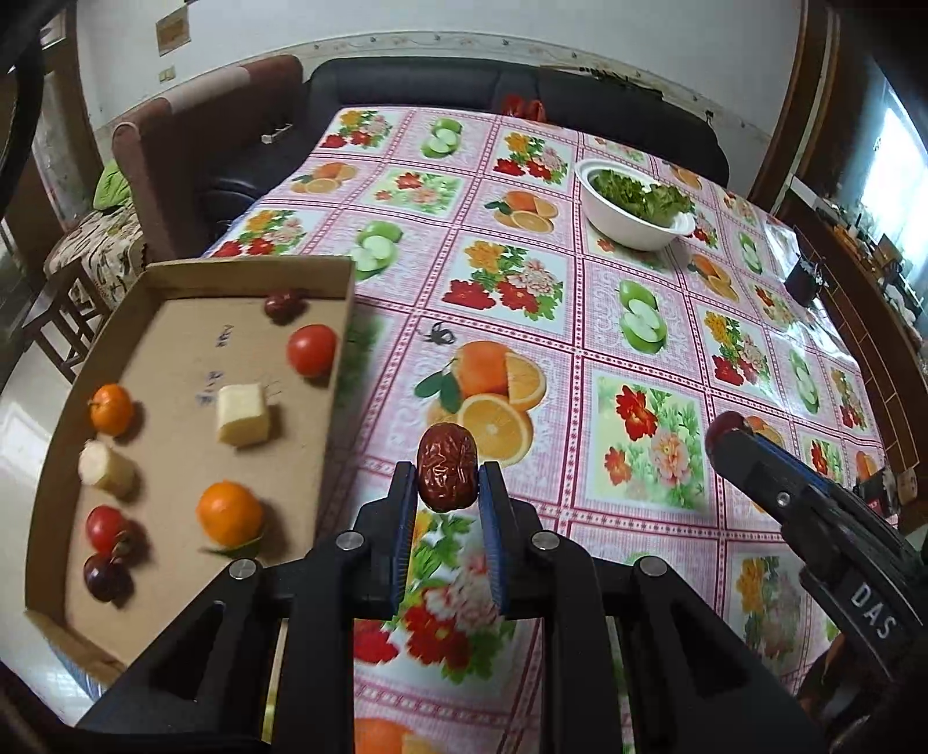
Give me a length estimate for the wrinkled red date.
Roughly 1.2in at its longest.

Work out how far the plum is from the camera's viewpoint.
Approximately 4.2in.

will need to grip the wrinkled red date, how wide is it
Best guess: 0.8in.

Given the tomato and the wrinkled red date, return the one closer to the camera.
I'd say the wrinkled red date.

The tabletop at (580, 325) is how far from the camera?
10.4in from the camera.

